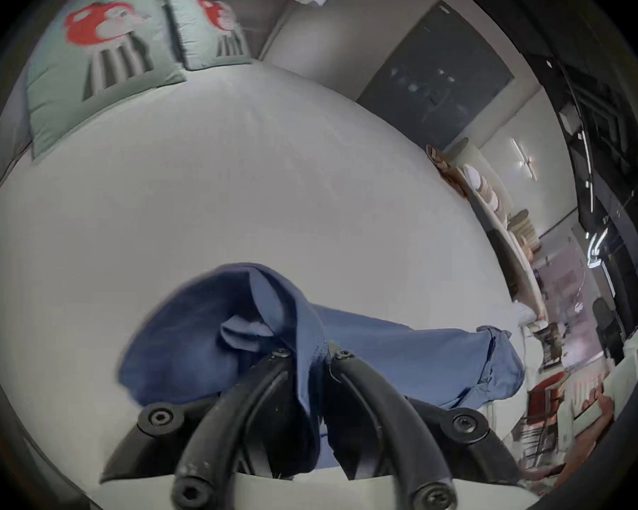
Of pixel column 294, row 150 and pixel column 147, row 241, the one farther from the camera is pixel column 294, row 150.
Between pixel column 237, row 242 and pixel column 359, row 279, the one closer to the camera is pixel column 237, row 242.
From the camera's viewpoint, the farther of pixel column 203, row 176 and pixel column 267, row 176 is pixel column 267, row 176.
